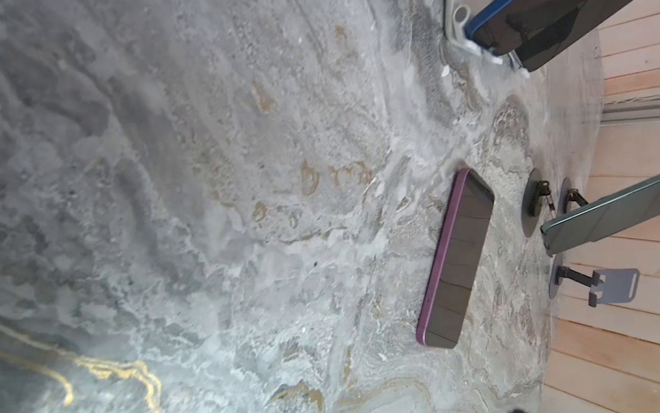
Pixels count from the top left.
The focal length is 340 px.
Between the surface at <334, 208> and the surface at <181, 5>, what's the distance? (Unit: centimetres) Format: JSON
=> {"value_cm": 10.9}
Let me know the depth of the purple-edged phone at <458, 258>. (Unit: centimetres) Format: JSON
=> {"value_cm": 28.8}
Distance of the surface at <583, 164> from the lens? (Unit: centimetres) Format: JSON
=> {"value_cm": 66.2}
